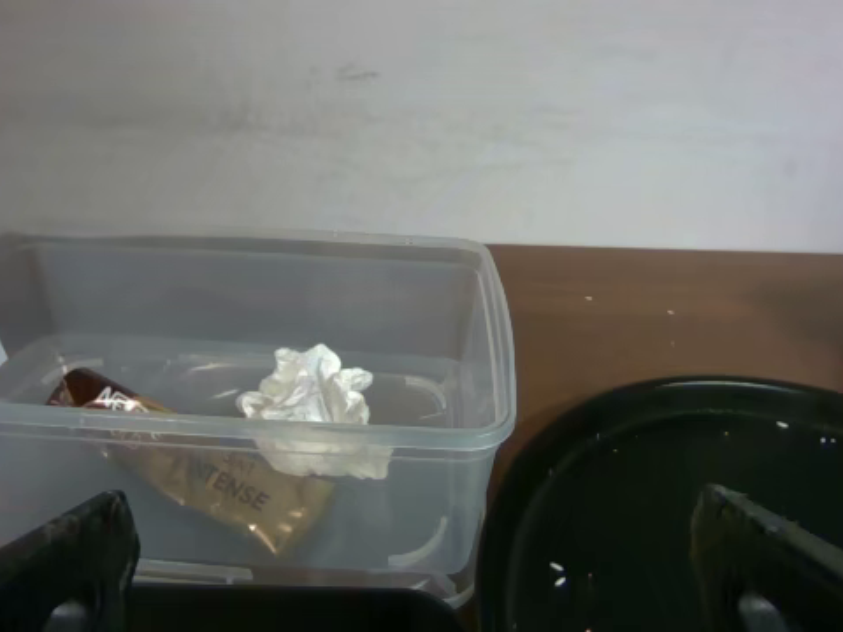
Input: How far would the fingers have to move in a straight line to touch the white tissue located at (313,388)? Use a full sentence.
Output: The white tissue located at (313,388) sits 0.23 meters from the gripper's fingertips.
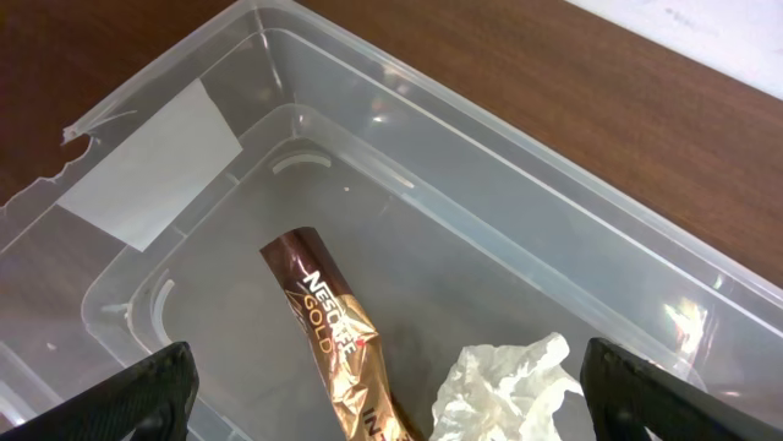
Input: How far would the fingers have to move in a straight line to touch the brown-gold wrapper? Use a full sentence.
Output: The brown-gold wrapper sits 0.12 meters from the gripper's fingertips.
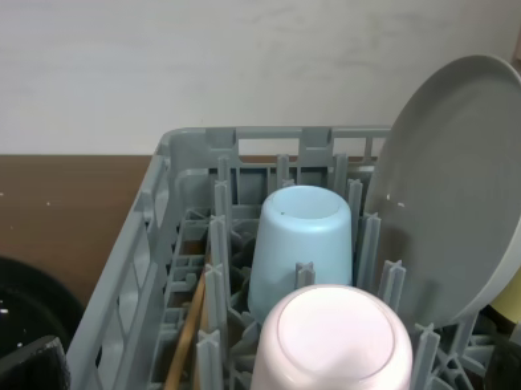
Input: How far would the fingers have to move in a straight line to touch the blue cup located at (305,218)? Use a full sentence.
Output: The blue cup sits 0.18 meters from the gripper's fingertips.
